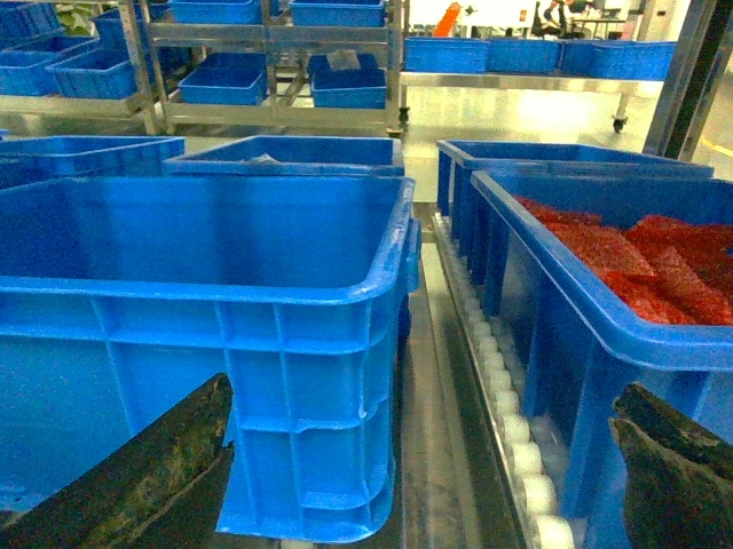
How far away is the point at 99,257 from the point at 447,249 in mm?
544

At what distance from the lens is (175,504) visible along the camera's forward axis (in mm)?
75

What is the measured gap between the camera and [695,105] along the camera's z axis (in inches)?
32.75

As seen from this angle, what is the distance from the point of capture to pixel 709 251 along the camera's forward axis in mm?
540

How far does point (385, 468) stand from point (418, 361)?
303 mm

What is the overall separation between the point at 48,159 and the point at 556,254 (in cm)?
75.9

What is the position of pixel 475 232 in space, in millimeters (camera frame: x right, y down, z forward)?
(140, -71, 632)

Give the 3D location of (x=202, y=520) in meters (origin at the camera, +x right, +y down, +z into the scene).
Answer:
(-0.032, 0.044, 0.085)

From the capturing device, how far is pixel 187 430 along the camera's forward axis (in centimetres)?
8.0

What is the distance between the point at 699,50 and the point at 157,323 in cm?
97.3

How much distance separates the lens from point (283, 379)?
0.221 metres

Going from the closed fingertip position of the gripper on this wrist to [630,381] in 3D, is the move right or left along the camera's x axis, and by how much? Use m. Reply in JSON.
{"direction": "right", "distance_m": 0.115}

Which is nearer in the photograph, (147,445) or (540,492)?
(147,445)

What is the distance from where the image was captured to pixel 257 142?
1052mm

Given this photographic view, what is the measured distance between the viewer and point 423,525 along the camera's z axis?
1.167 ft

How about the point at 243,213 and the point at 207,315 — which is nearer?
the point at 207,315

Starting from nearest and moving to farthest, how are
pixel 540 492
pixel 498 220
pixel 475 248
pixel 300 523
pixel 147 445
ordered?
pixel 147 445 → pixel 300 523 → pixel 540 492 → pixel 498 220 → pixel 475 248

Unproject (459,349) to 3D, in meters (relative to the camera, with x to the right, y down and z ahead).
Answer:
(0.114, 0.087, 0.611)

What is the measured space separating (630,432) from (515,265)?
0.373 meters

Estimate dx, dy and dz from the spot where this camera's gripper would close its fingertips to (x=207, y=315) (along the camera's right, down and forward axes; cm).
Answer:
(-8.6, -0.8, 11.2)

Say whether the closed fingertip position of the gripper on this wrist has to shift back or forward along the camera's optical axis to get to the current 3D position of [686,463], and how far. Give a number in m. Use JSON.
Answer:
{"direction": "back", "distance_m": 0.024}

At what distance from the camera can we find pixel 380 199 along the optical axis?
502 millimetres

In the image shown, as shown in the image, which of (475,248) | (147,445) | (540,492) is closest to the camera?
(147,445)

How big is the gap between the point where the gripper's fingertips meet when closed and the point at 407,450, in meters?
0.358

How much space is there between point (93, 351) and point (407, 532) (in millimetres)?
254

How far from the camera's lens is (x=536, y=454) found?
0.363m

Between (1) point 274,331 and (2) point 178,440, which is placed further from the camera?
(1) point 274,331
